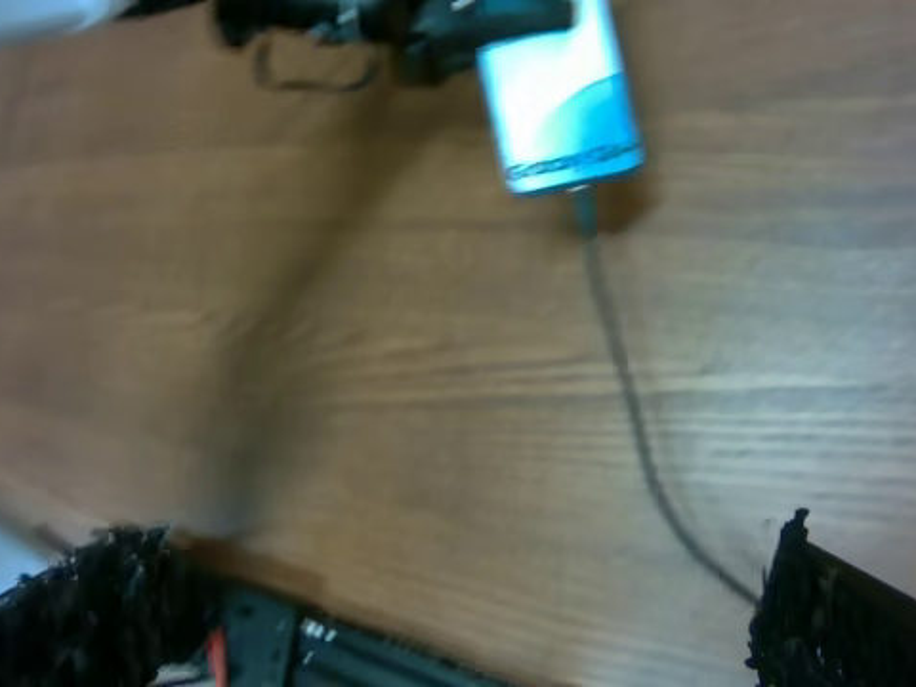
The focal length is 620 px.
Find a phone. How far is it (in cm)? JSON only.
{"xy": [558, 96], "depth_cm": 34.5}
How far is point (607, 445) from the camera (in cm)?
37.7
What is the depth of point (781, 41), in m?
0.38
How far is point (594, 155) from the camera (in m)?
0.34
